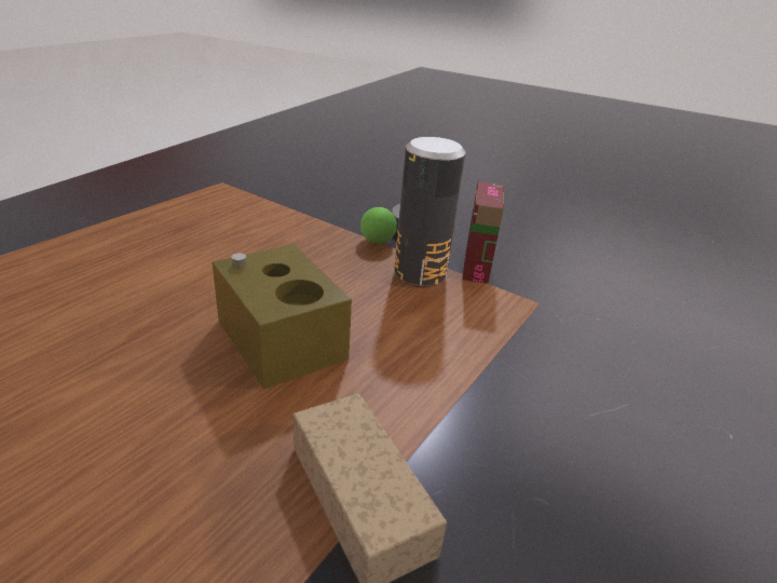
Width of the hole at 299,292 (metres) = 0.035
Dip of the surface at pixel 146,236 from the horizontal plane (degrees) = 0
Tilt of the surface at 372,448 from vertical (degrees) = 90
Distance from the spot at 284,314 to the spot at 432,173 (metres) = 0.183
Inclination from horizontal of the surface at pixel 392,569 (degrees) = 90
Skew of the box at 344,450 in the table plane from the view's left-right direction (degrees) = 62
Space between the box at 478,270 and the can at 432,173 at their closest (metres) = 0.016
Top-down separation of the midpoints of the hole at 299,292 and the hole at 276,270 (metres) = 0.037
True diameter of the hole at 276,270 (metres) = 0.022
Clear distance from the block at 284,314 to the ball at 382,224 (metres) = 0.126
